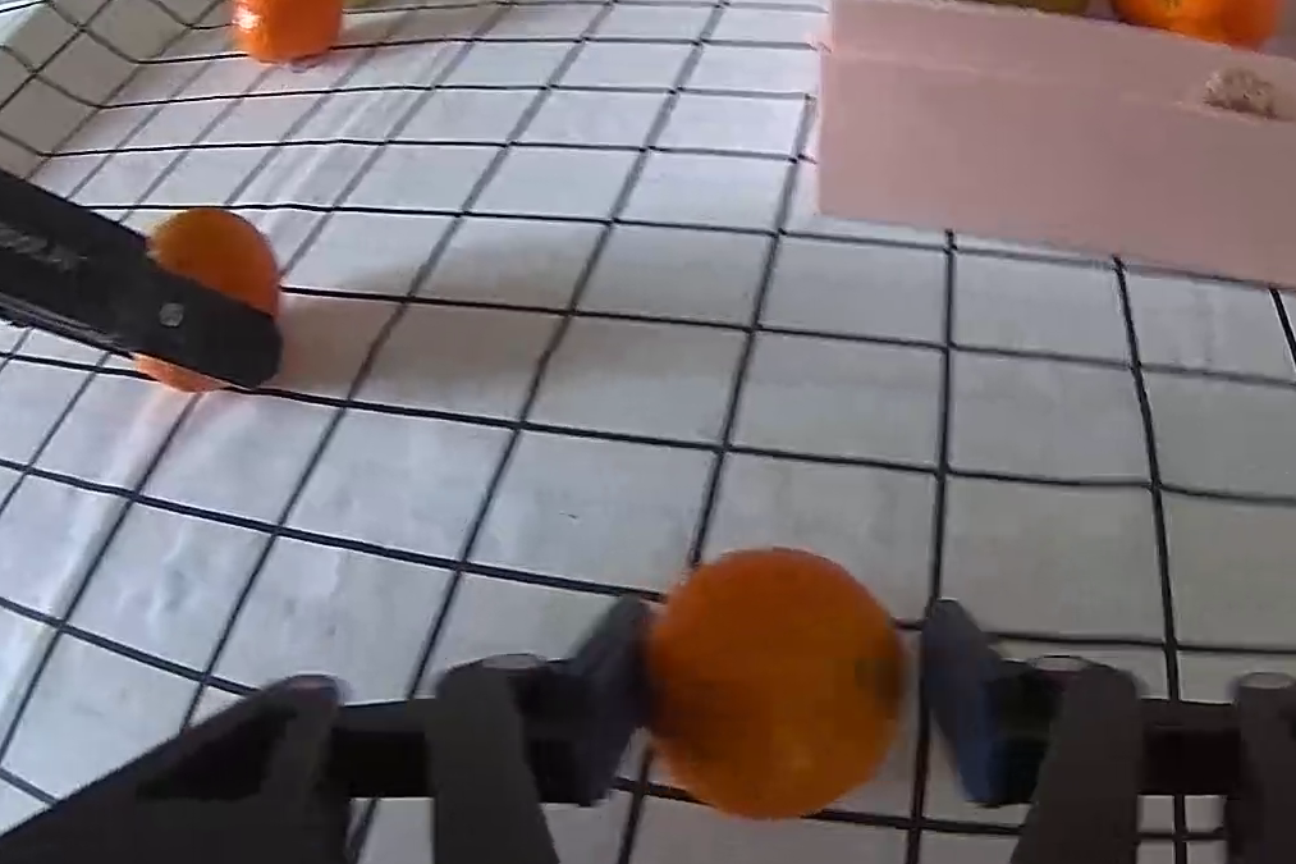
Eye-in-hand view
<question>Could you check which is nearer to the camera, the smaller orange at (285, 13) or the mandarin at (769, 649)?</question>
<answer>mandarin</answer>
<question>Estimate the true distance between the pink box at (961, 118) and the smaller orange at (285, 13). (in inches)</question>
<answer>11</answer>
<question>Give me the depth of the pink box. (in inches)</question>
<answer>9</answer>
